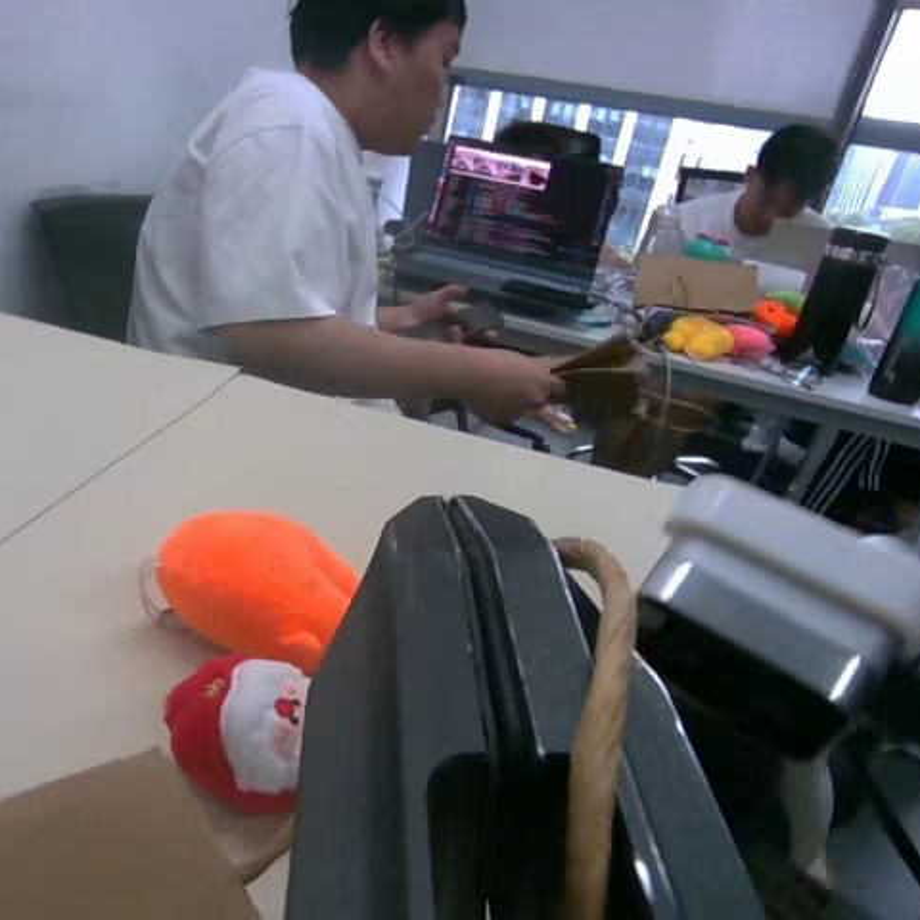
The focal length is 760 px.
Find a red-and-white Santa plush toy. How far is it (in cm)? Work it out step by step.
Pixel: (236, 717)
Opposite edges: (224, 801), (241, 658)
Apparent span = √((241 - 224)² + (801 - 658)²) = 144 px
True span ≈ 5.0 cm
Distance = focal length × true span / apparent span = 760 × 5.0 / 144 = 26.4 cm
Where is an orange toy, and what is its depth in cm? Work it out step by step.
Pixel: (248, 579)
Opposite edges: (220, 645), (284, 518)
Apparent span = √((284 - 220)² + (645 - 518)²) = 142 px
True span ≈ 6.8 cm
Distance = focal length × true span / apparent span = 760 × 6.8 / 142 = 36.4 cm
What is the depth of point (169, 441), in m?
0.57
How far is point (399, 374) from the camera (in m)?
0.85
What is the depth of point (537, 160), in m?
1.19
